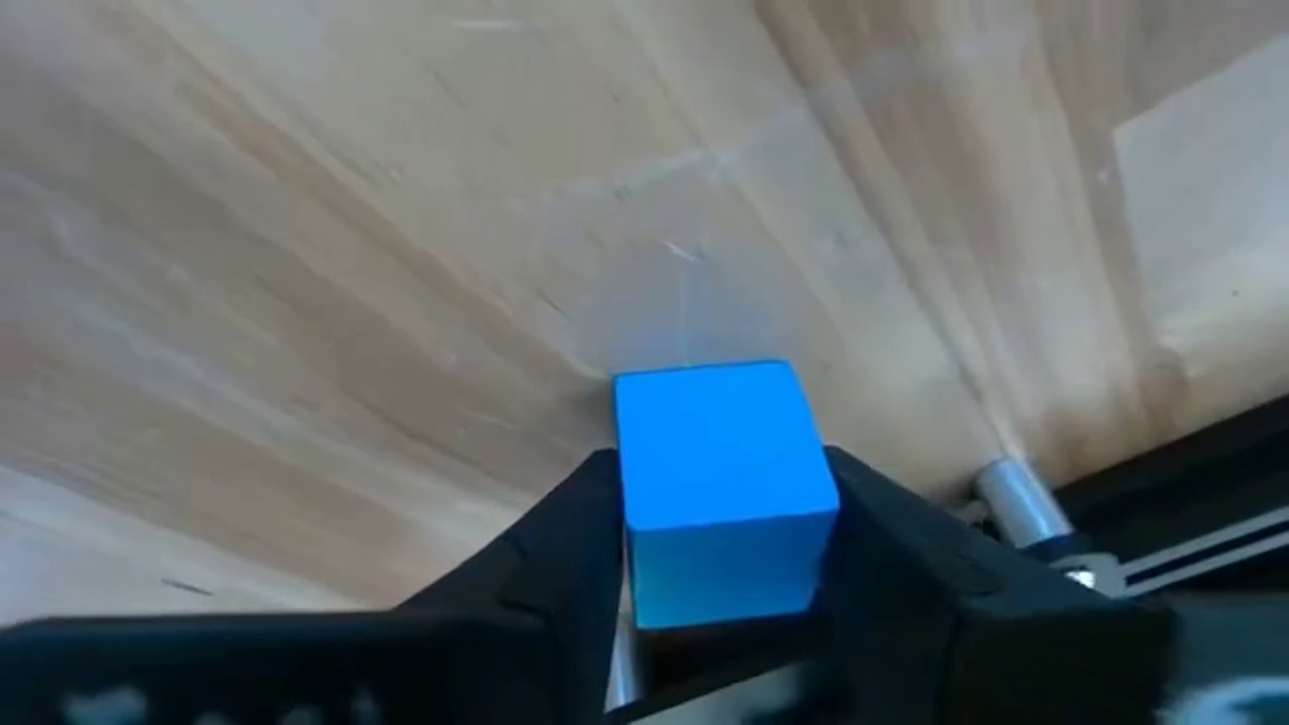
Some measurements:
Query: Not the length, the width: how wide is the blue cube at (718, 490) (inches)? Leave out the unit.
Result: 1.2
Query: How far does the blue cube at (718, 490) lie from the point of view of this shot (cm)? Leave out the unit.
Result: 9.1
